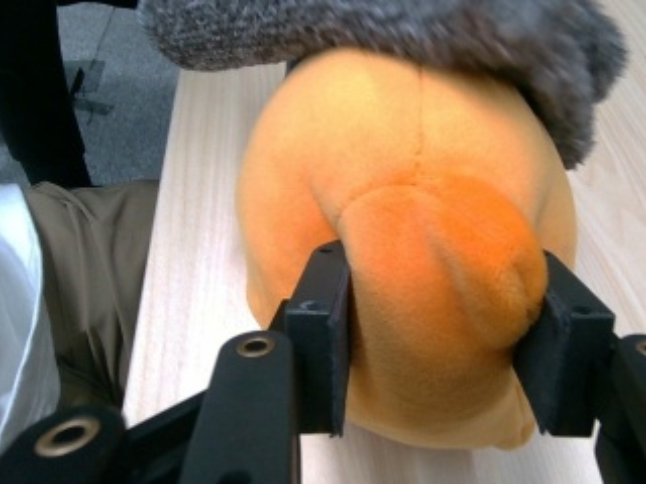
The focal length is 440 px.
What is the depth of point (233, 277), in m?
0.199
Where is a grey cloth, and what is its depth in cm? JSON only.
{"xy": [544, 43], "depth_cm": 10.7}
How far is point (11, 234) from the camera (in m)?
0.271
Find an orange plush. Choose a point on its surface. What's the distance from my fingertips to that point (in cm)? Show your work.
Where the fingertips would meet: at (420, 267), depth ≈ 11.2 cm
Orange plush: at (402, 164), depth ≈ 8.3 cm
Ahead = object depth - fingertip depth = 8.3 - 11.2 = -2.9 cm
Right of the fingertips ≈ -0.6 cm
Down from the fingertips ≈ -2.1 cm
Total distance = √(ahead² + right² + down²) = √((-2.9)² + (-0.6)² + (-2.1)²) = 3.6 cm
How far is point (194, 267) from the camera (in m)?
0.200
